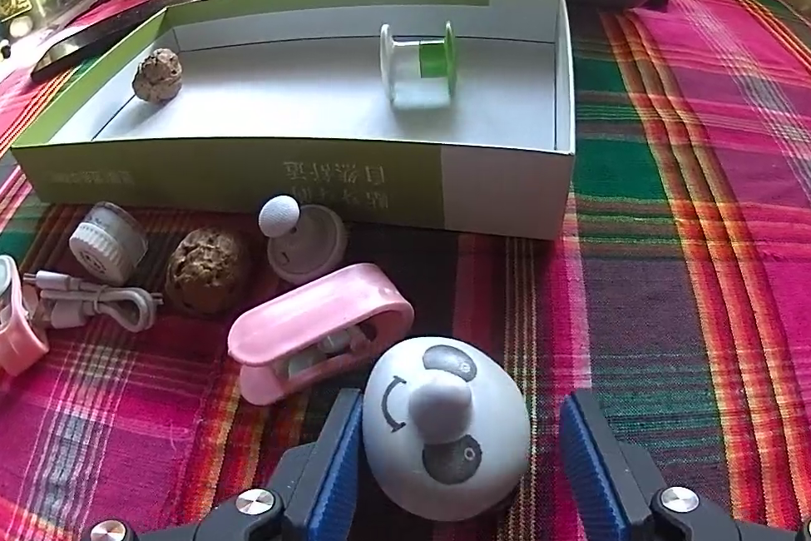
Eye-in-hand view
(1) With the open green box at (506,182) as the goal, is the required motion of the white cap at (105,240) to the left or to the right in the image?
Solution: Right
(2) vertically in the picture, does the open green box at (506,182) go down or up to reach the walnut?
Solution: Up
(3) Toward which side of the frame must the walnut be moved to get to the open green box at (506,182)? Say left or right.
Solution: Right
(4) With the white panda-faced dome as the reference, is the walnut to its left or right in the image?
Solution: Left
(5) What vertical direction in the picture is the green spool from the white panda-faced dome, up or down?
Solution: Up
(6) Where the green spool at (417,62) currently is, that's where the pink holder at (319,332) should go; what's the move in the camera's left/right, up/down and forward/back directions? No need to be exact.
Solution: Right 2 cm / up 10 cm / forward 8 cm
